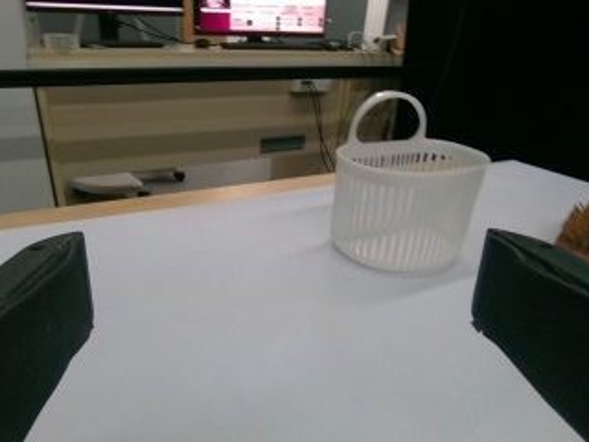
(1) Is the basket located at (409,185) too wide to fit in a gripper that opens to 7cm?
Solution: yes
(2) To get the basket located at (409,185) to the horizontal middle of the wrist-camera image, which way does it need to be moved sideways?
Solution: left
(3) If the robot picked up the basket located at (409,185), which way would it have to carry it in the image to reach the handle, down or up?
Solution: up
